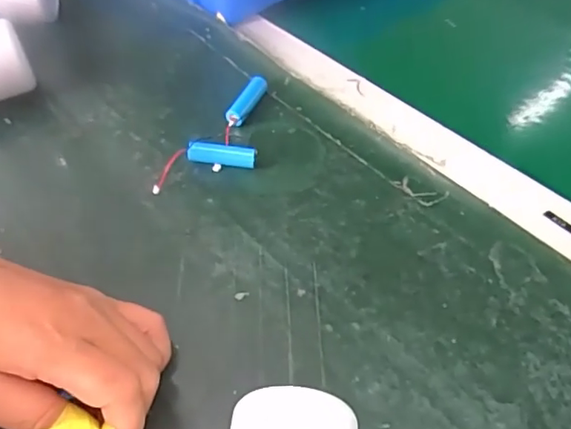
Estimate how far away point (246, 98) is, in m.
0.445
